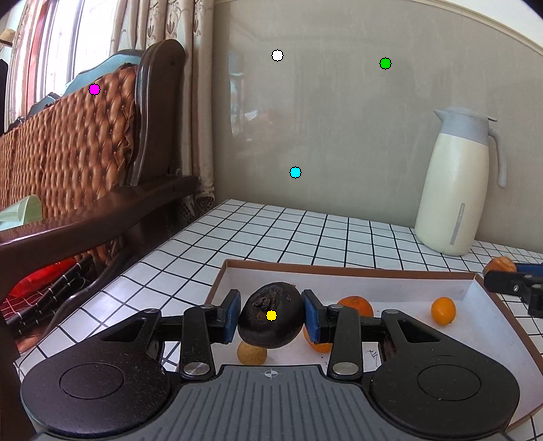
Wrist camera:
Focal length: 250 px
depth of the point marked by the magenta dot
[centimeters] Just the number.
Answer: 45.2
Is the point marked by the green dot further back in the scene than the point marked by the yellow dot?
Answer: Yes
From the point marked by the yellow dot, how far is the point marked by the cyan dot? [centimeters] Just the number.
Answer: 49.8
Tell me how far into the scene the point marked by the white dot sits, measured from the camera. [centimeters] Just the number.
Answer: 48.0
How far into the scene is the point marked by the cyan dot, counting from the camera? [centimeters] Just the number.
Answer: 58.1
